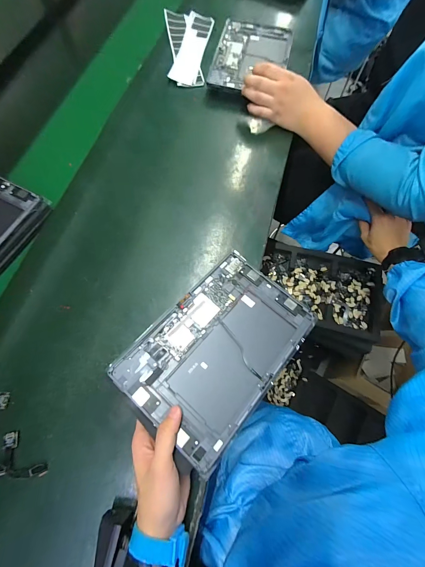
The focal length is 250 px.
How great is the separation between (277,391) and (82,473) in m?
0.71

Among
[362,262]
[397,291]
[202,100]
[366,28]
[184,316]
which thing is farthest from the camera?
[366,28]

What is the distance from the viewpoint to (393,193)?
1.467 feet

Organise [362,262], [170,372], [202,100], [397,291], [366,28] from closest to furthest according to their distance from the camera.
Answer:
[170,372], [397,291], [202,100], [362,262], [366,28]

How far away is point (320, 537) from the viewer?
0.22 meters

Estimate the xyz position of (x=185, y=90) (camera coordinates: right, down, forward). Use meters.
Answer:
(-0.062, -0.438, 0.576)

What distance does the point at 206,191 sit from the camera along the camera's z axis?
515 mm

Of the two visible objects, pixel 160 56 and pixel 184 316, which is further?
pixel 160 56

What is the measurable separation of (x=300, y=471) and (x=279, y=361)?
128mm

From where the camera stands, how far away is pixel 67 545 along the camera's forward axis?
0.31 m

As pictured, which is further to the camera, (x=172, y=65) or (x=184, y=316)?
(x=172, y=65)

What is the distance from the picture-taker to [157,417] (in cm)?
30.5

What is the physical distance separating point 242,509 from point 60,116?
81.6cm

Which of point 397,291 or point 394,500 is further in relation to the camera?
point 397,291

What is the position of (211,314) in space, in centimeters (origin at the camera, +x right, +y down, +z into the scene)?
(-0.1, 4.5, 37.1)

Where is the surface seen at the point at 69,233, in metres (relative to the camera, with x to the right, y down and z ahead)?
(-0.247, -0.085, 0.437)

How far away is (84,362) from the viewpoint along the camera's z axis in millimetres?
378

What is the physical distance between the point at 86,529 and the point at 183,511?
12.8 centimetres

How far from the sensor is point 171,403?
316mm

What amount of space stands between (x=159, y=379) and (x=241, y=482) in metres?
0.23

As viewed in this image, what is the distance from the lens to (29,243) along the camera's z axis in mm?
440

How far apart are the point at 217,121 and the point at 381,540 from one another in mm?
682

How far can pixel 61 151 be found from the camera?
57.1 centimetres
